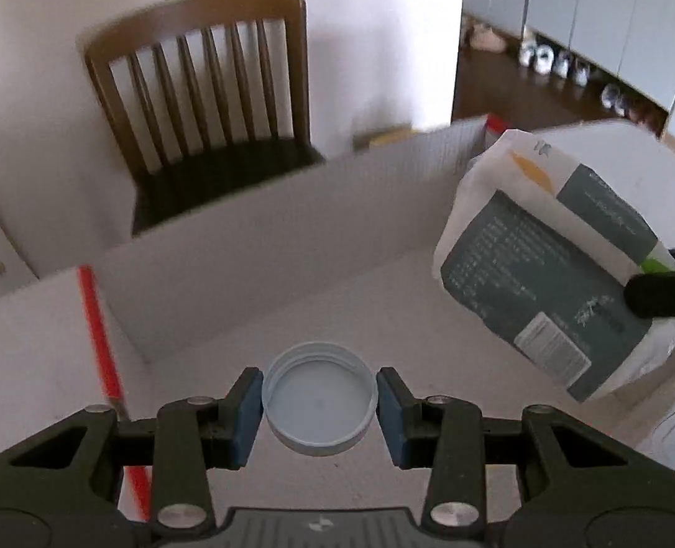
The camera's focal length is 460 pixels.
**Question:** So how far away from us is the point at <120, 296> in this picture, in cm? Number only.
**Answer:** 24.6

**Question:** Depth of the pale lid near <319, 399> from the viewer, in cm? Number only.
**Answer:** 14.2

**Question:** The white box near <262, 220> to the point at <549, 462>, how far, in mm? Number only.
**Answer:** 218

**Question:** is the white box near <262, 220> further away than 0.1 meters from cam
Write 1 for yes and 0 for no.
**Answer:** 1

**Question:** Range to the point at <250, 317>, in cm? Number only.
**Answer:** 31.8

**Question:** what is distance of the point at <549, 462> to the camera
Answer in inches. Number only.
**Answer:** 2.8

